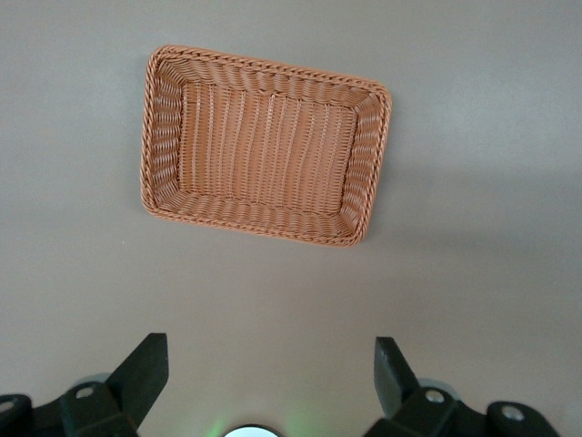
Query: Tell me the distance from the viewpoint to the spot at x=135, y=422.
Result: Around 12.7 centimetres.
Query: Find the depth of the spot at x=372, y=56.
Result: Around 53.5 centimetres.
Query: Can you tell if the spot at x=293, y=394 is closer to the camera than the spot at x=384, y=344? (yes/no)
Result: No.
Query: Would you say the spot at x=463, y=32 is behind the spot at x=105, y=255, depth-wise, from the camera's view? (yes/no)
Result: No.
